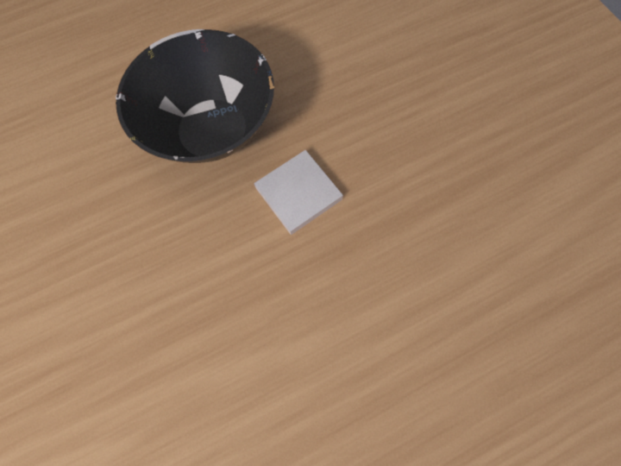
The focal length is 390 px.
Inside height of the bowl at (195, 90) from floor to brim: 4 centimeters
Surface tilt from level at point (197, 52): 62 degrees
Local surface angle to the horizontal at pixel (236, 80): 59 degrees
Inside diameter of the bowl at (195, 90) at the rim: 10 centimeters
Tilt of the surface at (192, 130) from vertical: 90 degrees
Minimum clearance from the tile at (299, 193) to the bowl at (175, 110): 3 centimeters
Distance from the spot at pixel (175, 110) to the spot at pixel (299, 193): 12 centimeters
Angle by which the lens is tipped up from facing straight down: 19 degrees
